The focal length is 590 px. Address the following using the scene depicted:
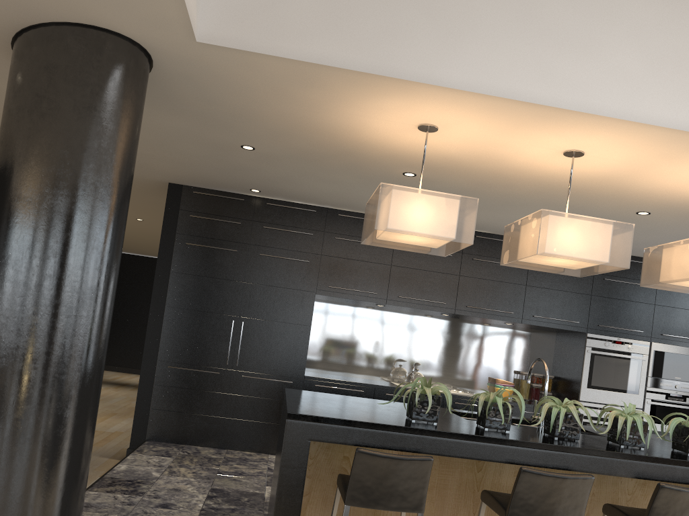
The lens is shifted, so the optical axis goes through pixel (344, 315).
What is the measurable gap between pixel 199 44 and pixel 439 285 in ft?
12.4

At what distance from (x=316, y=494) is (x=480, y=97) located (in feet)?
7.55

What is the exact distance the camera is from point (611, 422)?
3.18 meters

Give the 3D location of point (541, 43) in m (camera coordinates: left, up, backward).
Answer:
(-0.99, 1.36, -2.97)

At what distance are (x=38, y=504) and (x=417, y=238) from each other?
2.34 meters

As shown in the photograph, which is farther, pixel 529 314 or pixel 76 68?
pixel 529 314

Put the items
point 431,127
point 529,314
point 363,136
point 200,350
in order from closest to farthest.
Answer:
point 431,127
point 363,136
point 200,350
point 529,314

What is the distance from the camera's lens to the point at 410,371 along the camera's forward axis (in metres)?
6.70

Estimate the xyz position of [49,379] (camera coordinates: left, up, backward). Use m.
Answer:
(1.35, -0.30, -2.72)

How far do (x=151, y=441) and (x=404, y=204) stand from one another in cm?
381

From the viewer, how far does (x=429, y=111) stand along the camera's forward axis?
324cm

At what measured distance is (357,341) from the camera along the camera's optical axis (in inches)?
262

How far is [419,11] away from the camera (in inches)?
115

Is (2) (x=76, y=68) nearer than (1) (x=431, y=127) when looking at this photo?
Yes

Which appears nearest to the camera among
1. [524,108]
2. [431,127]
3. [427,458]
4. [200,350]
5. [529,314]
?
[427,458]

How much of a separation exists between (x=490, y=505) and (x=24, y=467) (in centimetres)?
225

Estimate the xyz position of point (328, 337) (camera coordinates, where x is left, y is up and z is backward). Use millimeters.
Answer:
(176, -254, -6610)

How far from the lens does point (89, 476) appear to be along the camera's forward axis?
198 inches

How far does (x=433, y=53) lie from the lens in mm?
2911

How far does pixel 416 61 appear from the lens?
114 inches

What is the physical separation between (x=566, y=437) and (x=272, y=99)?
8.10 feet

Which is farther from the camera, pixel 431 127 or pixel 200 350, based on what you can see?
pixel 200 350

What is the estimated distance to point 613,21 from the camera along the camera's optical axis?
302 centimetres
